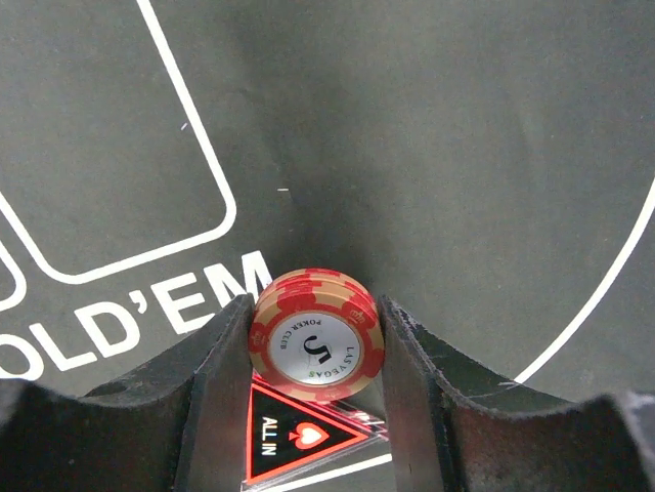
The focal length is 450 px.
the spot at pixel [137, 187] z distance from camera (cm) = 14.1
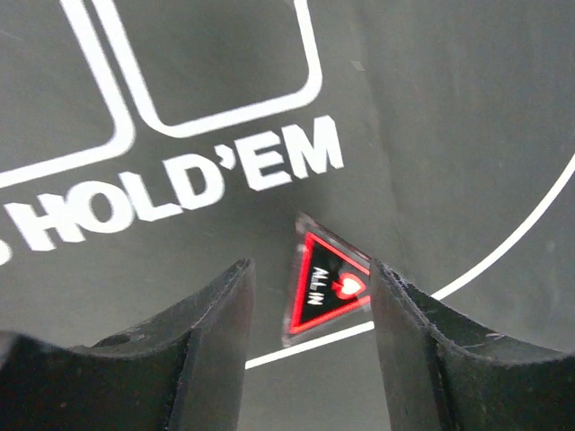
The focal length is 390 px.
the spot at pixel [322, 292] z distance from camera (cm) = 19.2
